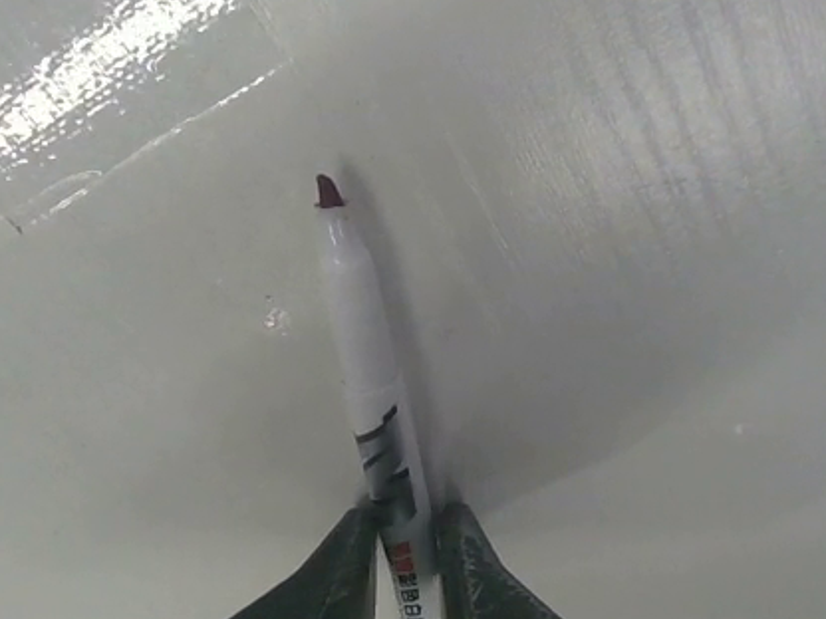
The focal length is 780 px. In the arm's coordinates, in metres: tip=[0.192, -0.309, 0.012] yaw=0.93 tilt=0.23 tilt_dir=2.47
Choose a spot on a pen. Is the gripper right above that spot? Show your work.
Pen: pixel (376, 401)
Spot straight below the gripper: (408, 519)
Offset right in the picture ≈ -0.004 m
Offset up in the picture ≈ 0.032 m
Picture right, in the arm's axes = (cos(yaw), sin(yaw)) = (cos(0.93), sin(0.93)) = (0.598, 0.802)
Picture up, in the arm's axes = (-sin(yaw), cos(yaw)) = (-0.802, 0.598)
Move = offset right × picture right + offset up × picture up = -0.004 × (0.598, 0.802) + 0.032 × (-0.802, 0.598) = (-0.028, 0.016) m
Goal = tip + move = (0.192, -0.309) + (-0.028, 0.016) = (0.164, -0.293) m
Distance to move = √((-0.028)² + 0.016²) = 0.032 m
Lined up (within 0.02 m)? 0.032 ≥ 0.02, so no
